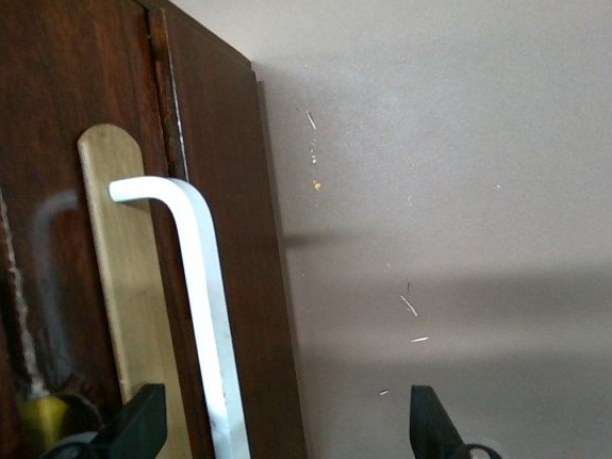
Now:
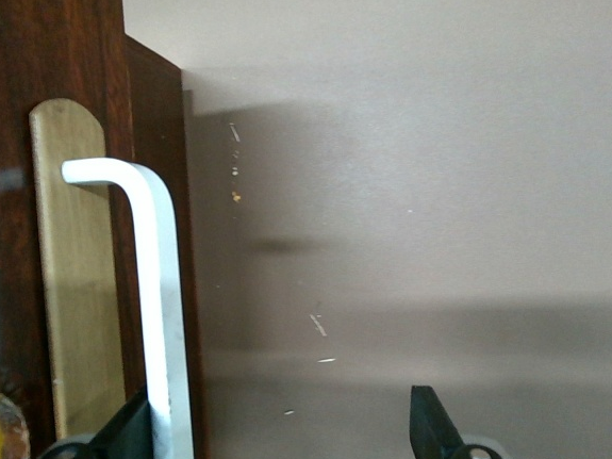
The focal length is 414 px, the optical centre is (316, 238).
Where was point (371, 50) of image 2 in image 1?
[450, 25]
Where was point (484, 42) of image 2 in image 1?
[572, 5]
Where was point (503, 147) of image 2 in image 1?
[596, 113]
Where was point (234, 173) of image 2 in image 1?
[313, 161]
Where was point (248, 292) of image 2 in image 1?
[335, 278]
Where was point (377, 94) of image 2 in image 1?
[458, 69]
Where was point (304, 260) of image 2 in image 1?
[392, 242]
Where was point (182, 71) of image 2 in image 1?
[252, 63]
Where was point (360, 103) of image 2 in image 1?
[441, 81]
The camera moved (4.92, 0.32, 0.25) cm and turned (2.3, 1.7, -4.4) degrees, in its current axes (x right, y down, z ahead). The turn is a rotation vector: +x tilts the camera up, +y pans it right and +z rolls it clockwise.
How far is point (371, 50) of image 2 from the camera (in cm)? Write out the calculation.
In image 1: (450, 25)
Lens distortion: small
Corrected for the turn = (450, 25) rotated by (-2.3, -1.7, 4.4) degrees = (449, 58)
Disparity in x = 449 − 371 = 78 px
Pixels from centre = 449 − 316 = 133 px
Depth = (focal length × move right − pixels from centre × move ahead) / disparity = (414 × 4.92 − 133 × 0.25) / 78 = (2036.88 − 33.25) / 78 = 2003.63 / 78 = 25.7 cm
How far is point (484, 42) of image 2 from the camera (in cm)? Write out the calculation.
In image 1: (572, 5)
Lens distortion: small
Corrected for the turn = (572, 5) rotated by (-2.3, -1.7, 4.4) degrees = (566, 49)
Disparity in x = 566 − 484 = 82 px
Pixels from centre = 566 − 316 = 250 px
Depth = (focal length × move right − pixels from centre × move ahead) / disparity = (414 × 4.92 − 250 × 0.25) / 82 = (2036.88 − 62.5) / 82 = 1974.38 / 82 = 24.1 cm
